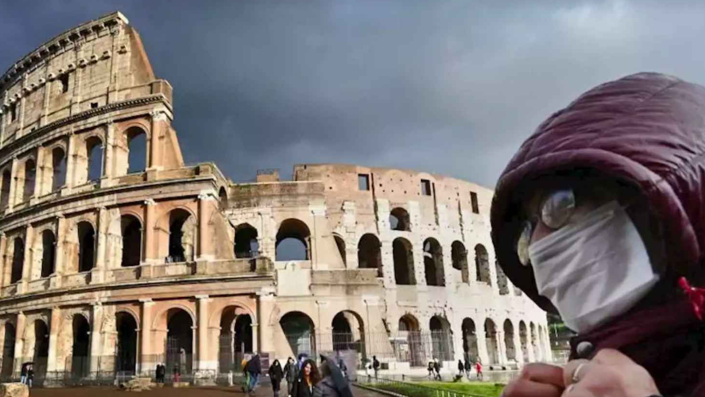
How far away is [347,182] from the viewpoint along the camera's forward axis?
2824 cm

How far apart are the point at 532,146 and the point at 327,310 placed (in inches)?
894

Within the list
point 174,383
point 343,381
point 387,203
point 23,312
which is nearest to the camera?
point 343,381

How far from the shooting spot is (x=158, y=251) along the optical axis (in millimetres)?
22584

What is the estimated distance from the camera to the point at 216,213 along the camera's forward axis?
895 inches

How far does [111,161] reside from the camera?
24.1 metres

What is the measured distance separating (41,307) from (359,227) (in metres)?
14.9

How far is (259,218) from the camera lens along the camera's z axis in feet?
82.9

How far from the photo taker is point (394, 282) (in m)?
27.3

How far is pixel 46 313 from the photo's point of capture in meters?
23.1

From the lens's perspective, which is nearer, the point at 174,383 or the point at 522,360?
the point at 174,383

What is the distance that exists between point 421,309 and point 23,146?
21.7 meters

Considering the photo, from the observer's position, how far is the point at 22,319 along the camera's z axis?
23.6 meters

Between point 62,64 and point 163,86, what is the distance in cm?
710

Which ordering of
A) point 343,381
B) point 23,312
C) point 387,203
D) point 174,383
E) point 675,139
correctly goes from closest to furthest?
1. point 675,139
2. point 343,381
3. point 174,383
4. point 23,312
5. point 387,203

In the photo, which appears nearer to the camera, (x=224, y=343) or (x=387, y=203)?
(x=224, y=343)

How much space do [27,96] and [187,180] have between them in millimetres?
13151

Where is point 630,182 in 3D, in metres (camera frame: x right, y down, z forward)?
(0.45, -0.03, 0.88)

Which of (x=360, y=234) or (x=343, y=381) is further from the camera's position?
(x=360, y=234)

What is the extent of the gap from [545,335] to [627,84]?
123 ft

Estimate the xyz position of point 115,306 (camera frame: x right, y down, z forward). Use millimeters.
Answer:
(-9702, 4437, 22011)

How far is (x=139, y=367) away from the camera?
20881mm

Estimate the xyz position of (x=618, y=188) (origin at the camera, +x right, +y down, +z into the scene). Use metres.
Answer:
(0.46, -0.02, 0.95)
